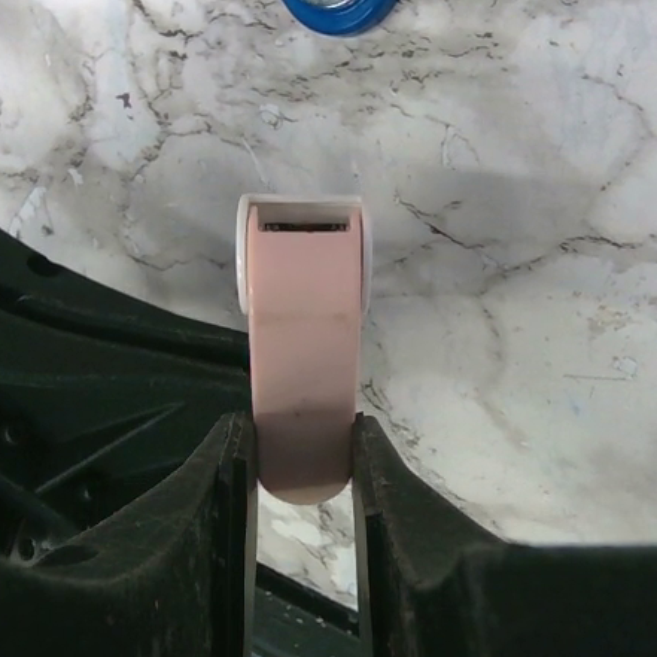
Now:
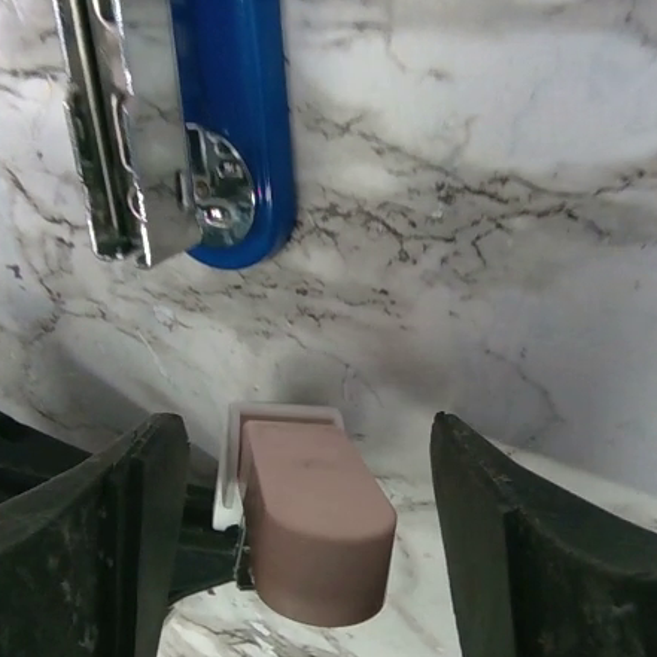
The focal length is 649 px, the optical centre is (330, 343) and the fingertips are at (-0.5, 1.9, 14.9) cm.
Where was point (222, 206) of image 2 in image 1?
out of view
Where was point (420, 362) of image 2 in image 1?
[520, 104]
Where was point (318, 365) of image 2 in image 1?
[419, 132]
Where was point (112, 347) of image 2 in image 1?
[215, 163]
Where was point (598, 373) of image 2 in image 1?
out of view
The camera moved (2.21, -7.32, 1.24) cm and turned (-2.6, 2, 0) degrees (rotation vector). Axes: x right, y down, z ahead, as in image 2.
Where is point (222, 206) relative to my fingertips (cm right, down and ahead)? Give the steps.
Match in image 1: out of view, so can't triangulate
Depth by eye ≈ 14.2 cm
Right of the camera = (x − centre x) × depth ÷ focal length = (222 − 330) × 14.2 ÷ 649 = -2.4 cm
Down from the camera = (y − centre y) × depth ÷ focal length = (206 − 343) × 14.2 ÷ 649 = -3.0 cm
From the fingertips = (right, down, depth) − fingertips = (-2.4, -3.0, 14.2) − (-0.5, 1.9, 14.9) = (-1.9, -4.9, -0.7) cm
Would the fingertips close on that exact spot? no
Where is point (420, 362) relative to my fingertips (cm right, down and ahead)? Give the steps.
Match in image 1: (520, 104)
Lens distortion: small
Without the rotation = (520, 104) rotated by (2.6, -2, 0) degrees = (499, 72)
Shift in y = 72 − 362 = -290 px
Pixels from centre = 72 − 343 = -271 px
Depth = (focal length × move down − pixels from centre × move ahead) ÷ shift = (649 × (-7.32) − (-271) × 1.24) ÷ (-290) = (-4750.68 − (-336.04)) ÷ (-290) = -4414.64 ÷ (-290) = 15.2 cm
Right of the camera = (x − centre x) × depth ÷ focal length = (420 − 330) × 15.2 ÷ 649 = 2.1 cm
Down from the camera = (y − centre y) × depth ÷ focal length = (362 − 343) × 15.2 ÷ 649 = 0.4 cm
From the fingertips = (right, down, depth) − fingertips = (2.1, 0.4, 15.2) − (-0.5, 1.9, 14.9) = (2.6, -1.5, 0.3) cm
Would the fingertips close on that exact spot? maybe
